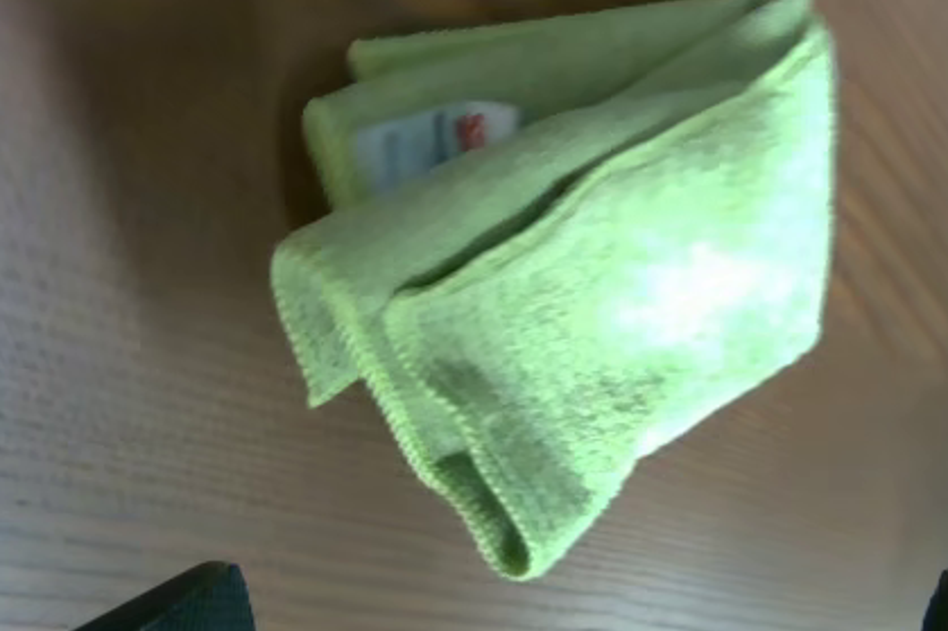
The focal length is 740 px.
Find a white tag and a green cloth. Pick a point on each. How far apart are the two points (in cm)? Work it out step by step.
White tag: at (406, 145), depth ≈ 16.1 cm
Green cloth: at (566, 288), depth ≈ 18.6 cm
Gap across the image ≈ 4.6 cm
Depth gap = 18.6 - 16.1 = 2.5 cm
Distance = √(gap across the image² + depth gap²) = √(4.6² + 2.5²) = 5.2 cm
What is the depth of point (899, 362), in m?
0.36
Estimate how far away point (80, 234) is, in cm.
14.7
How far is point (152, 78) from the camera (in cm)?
14.5
